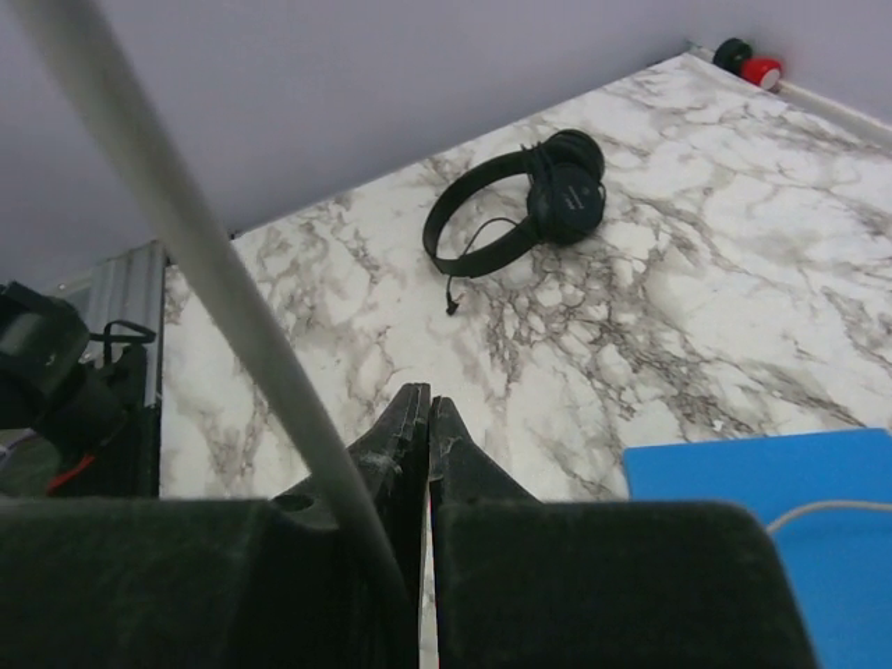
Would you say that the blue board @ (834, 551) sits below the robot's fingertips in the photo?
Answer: yes
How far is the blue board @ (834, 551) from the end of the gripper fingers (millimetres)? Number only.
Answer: 273
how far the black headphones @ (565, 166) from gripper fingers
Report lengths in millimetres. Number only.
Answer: 396
